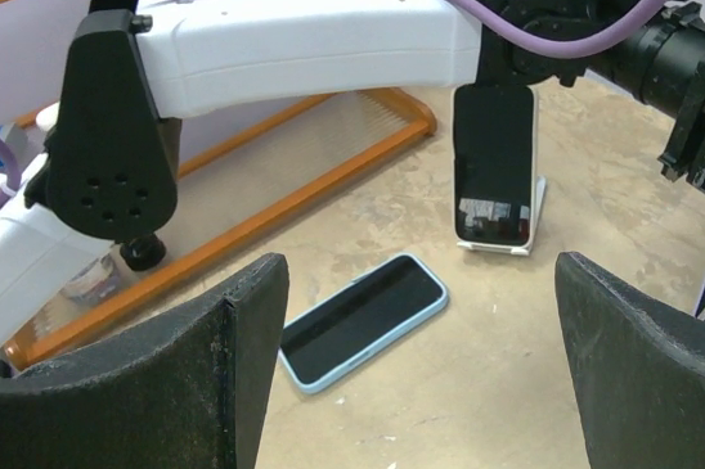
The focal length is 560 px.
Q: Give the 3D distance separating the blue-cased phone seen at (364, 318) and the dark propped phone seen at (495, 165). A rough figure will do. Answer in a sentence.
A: My estimate is 18 cm.
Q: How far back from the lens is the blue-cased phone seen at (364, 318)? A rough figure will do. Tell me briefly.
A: Approximately 50 cm.
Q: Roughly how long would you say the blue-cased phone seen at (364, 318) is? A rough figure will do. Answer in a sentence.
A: It measures roughly 15 cm.
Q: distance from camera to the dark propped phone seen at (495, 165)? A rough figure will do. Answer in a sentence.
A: I'd say 49 cm.
